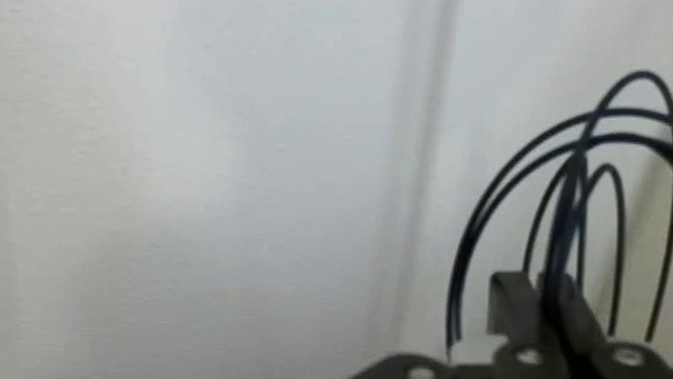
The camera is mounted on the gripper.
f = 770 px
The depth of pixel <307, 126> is 57.5 centimetres.
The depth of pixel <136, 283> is 57.8 centimetres.
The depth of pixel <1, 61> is 44.3 centimetres.
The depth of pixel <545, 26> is 63.9 centimetres.
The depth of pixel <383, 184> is 65.3 centimetres.
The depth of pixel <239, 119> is 54.2 centimetres.
